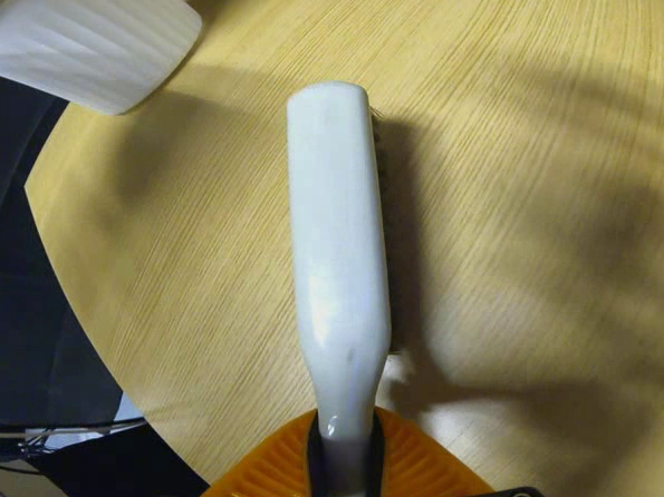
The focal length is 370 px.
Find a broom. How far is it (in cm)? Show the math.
Location: (340, 237)
Endpoints: (300, 347), (388, 342)
Size in pixels = √((388 - 300)² + (347 - 342)²) = 88 px
True size ≈ 2.8 cm
Depth = focal length · true size / size in pixels = 370 · 2.8 / 88 = 11.8 cm
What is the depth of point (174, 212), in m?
0.21
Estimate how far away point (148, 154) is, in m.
0.22
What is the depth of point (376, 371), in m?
0.11
